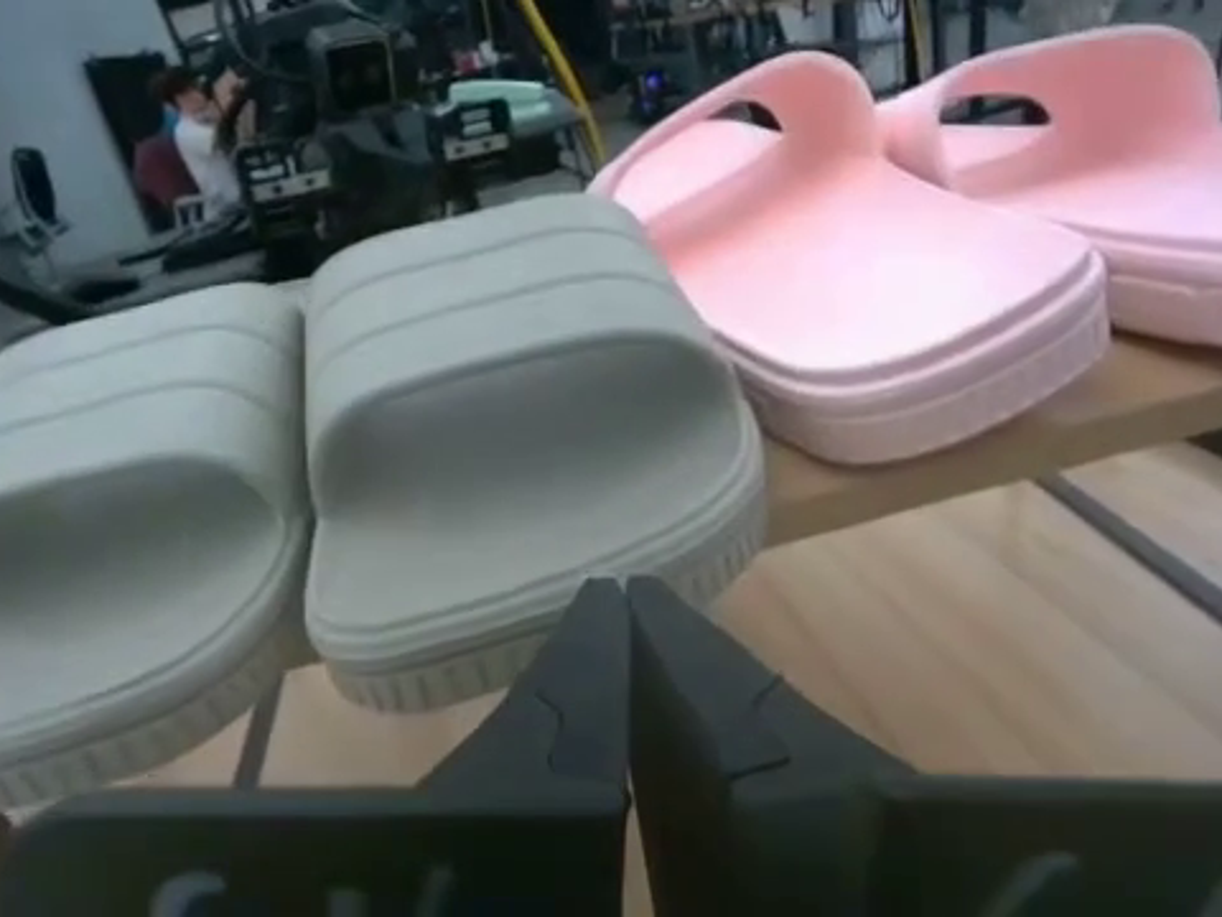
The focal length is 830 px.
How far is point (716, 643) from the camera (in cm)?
8.4
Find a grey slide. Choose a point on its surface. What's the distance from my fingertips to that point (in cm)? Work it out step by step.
Where the fingertips would meet: at (625, 604), depth ≈ 10.9 cm
Grey slide: at (535, 447), depth ≈ 17.0 cm
Ahead = object depth − fingertip depth = 17.0 − 10.9 = 6.1 cm
Right of the fingertips ≈ -1.2 cm
Down from the fingertips ≈ -2.2 cm
Straight-line distance = √(ahead² + right² + down²) = √(6.1² + (-1.2)² + (-2.2)²) = 6.6 cm
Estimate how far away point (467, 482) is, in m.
0.169
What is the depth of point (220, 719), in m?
0.150
